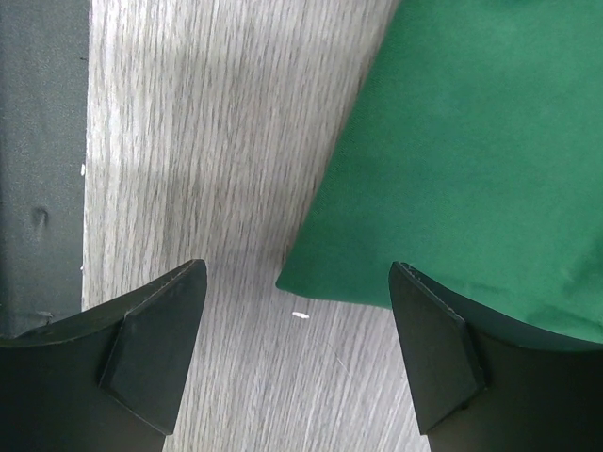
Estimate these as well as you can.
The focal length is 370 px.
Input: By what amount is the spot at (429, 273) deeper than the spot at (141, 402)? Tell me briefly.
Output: by 0.092 m
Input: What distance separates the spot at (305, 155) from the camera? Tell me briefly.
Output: Maybe 0.154 m.
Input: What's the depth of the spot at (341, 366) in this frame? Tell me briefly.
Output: 0.197 m.
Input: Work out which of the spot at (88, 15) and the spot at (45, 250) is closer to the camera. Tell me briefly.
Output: The spot at (88, 15) is closer.
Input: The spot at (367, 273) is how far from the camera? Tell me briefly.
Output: I'd say 0.176 m.
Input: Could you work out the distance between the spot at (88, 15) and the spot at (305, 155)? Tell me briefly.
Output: My estimate is 0.092 m.
